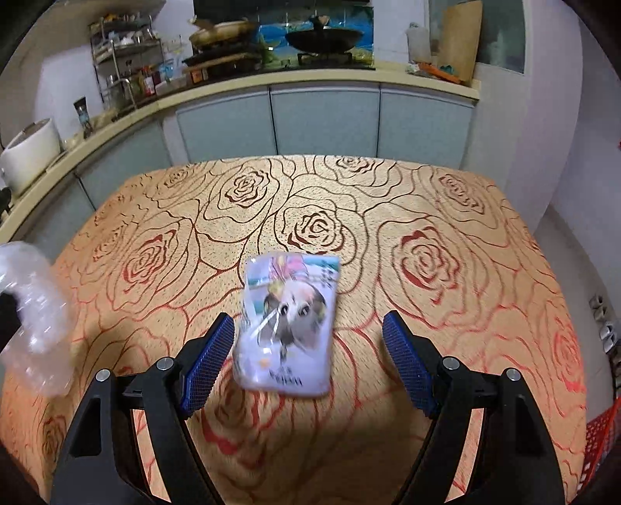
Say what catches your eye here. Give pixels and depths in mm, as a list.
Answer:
- table [427,233]: 197 mm

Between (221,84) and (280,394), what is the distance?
857mm

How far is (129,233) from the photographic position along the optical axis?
23.0 cm

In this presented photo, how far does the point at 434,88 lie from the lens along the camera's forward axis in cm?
58.0

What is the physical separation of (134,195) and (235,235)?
0.243 meters

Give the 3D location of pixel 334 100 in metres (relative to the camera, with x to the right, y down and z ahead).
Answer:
(0.085, -0.500, 0.655)

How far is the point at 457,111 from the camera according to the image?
0.620 meters

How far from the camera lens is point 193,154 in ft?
2.610

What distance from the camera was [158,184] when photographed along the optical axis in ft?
1.021

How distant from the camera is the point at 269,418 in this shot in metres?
0.107

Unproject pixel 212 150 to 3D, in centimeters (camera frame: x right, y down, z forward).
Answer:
(-35.9, -39.4, 78.7)

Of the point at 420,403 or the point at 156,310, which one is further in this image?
the point at 156,310

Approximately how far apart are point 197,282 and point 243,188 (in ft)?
0.449

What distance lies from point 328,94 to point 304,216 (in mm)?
642

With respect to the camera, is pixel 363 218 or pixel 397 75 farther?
pixel 397 75

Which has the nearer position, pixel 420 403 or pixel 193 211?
pixel 420 403

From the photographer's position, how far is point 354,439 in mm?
97

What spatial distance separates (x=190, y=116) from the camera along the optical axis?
2.235ft
